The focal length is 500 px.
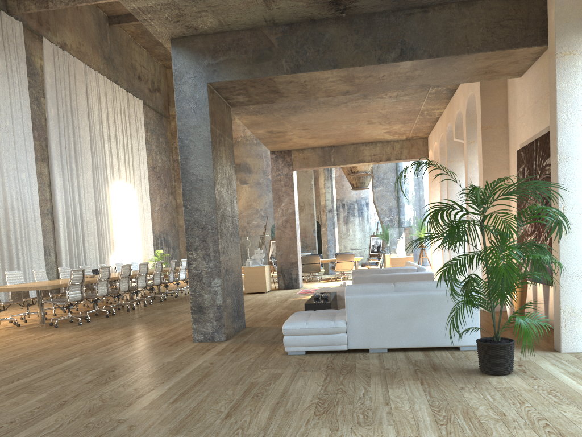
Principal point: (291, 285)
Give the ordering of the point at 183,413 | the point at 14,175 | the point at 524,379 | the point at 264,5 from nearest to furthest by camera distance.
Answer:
the point at 183,413 → the point at 524,379 → the point at 264,5 → the point at 14,175

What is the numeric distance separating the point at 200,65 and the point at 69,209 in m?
13.2

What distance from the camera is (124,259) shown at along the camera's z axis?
21.6 metres

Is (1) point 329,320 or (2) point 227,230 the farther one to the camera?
(2) point 227,230

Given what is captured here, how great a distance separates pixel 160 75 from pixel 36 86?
11.7 meters

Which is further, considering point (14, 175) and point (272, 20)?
point (14, 175)

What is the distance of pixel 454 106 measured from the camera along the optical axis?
9.44 meters

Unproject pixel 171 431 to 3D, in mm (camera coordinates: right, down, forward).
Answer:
(-784, 953, 3288)

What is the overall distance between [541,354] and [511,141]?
379 centimetres

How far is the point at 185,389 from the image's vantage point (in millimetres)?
4282

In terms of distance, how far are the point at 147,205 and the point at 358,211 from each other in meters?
10.9

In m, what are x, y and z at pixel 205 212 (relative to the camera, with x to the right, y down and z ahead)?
(-1.09, -0.94, 6.38)

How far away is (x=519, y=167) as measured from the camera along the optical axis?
22.3 feet

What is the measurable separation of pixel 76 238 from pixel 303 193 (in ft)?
29.4

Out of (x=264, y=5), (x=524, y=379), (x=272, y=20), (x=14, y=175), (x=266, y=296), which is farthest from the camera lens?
(x=14, y=175)

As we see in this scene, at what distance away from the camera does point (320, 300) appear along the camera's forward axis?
7312mm

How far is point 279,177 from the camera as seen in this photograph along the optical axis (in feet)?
45.6

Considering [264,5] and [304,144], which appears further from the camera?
[304,144]

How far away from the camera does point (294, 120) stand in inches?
420

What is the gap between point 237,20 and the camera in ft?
19.3

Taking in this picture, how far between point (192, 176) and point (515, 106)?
459 centimetres

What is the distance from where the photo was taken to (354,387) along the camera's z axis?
403 cm

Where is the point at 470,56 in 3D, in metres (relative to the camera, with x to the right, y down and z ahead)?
(2.11, -2.69, 5.85)
